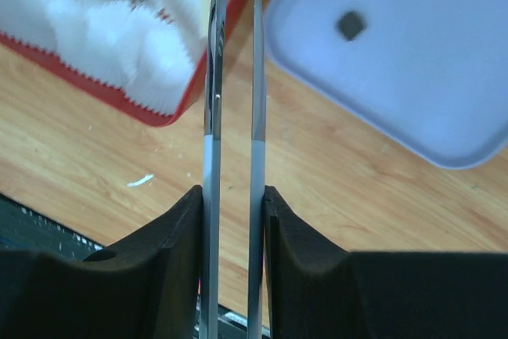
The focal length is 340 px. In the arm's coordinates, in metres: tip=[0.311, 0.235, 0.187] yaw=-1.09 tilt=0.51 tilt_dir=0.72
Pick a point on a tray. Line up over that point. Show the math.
Tray: pixel (462, 59)
Going straight down, the gripper lands at: (266, 104)
Gap right in the picture ≈ 0.153 m
Gap up in the picture ≈ 0.043 m
Picture right, in the arm's axes = (cos(yaw), sin(yaw)) = (cos(-1.09), sin(-1.09)) = (0.462, -0.887)
Picture up, in the arm's axes = (-sin(yaw), cos(yaw)) = (0.887, 0.462)
Move = gap right × picture right + gap up × picture up = 0.153 × (0.462, -0.887) + 0.043 × (0.887, 0.462) = (0.109, -0.116) m
Target = tip + move = (0.311, 0.235) + (0.109, -0.116) = (0.420, 0.119) m
Length of the move = √(0.109² + (-0.116)²) = 0.159 m
Already lined up (within 0.02 m)? 0.159 ≥ 0.02, so no
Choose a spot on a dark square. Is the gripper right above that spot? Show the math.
Dark square: pixel (351, 25)
Going straight down, the gripper lands at: (266, 104)
Gap right in the picture ≈ 0.066 m
Gap up in the picture ≈ 0.067 m
Picture right, in the arm's axes = (cos(yaw), sin(yaw)) = (cos(-1.09), sin(-1.09)) = (0.462, -0.887)
Picture up, in the arm's axes = (-sin(yaw), cos(yaw)) = (0.887, 0.462)
Move = gap right × picture right + gap up × picture up = 0.066 × (0.462, -0.887) + 0.067 × (0.887, 0.462) = (0.090, -0.028) m
Target = tip + move = (0.311, 0.235) + (0.090, -0.028) = (0.401, 0.207) m
Length of the move = √(0.090² + (-0.028)²) = 0.094 m
Lined up (within 0.02 m)? 0.094 ≥ 0.02, so no
